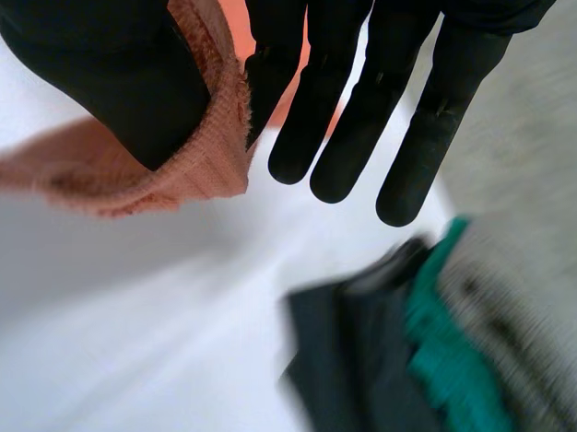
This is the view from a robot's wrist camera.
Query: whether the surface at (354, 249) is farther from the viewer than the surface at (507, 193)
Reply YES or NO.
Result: NO
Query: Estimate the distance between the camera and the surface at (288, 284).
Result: 28.4cm
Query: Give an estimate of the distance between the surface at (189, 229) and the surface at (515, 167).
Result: 53.1cm
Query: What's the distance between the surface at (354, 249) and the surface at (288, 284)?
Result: 10.5cm
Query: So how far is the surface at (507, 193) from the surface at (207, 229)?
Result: 52.2cm
